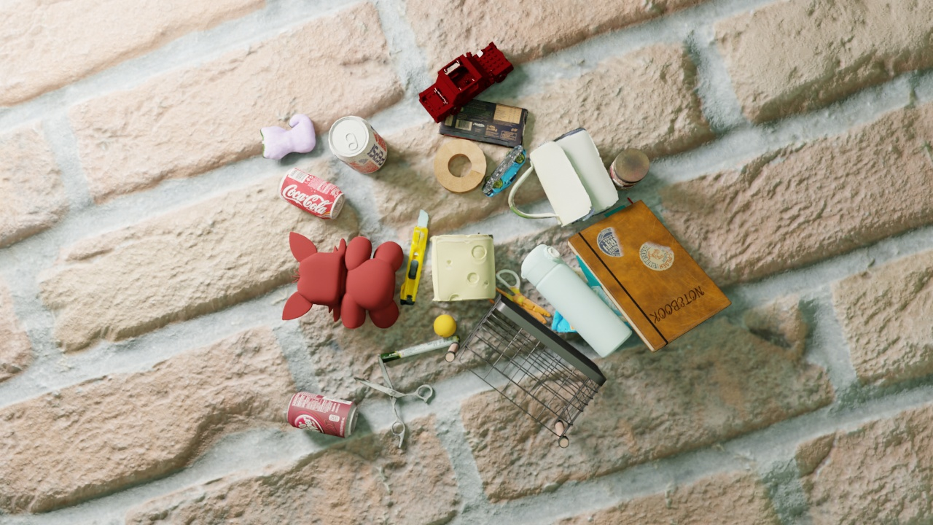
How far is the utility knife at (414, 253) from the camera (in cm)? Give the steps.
Opposite edges: (426, 212), (405, 304)
True size across the line of sight ≈ 17.1 cm
Size in pixels = sqrt((426 - 405)^2 + (304 - 212)^2) = 94 px
Focal length ≈ 670 px
Depth = focal length * true size / size in pixels = 670 * 17.1 / 94 = 121.9 cm
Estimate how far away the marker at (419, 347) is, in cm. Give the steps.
Opposite edges: (379, 358), (459, 340)
True size across the line of sight ≈ 14.6 cm
Size in pixels = sqrt((459 - 379)^2 + (358 - 340)^2) = 82 px
Depth = focal length * true size / size in pixels = 670 * 14.6 / 82 = 119.3 cm
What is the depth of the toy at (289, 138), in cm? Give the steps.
Opposite edges: (262, 142), (314, 129)
True size across the line of sight ≈ 9.8 cm
Size in pixels = sqrt((314 - 262)^2 + (142 - 129)^2) = 54 px
Depth = focal length * true size / size in pixels = 670 * 9.8 / 54 = 121.6 cm
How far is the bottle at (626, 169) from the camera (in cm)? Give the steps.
Opposite edges: (614, 185), (645, 154)
True size across the line of sight ≈ 7.5 cm
Size in pixels = sqrt((645 - 614)^2 + (185 - 154)^2) = 44 px
Depth = focal length * true size / size in pixels = 670 * 7.5 / 44 = 114.2 cm
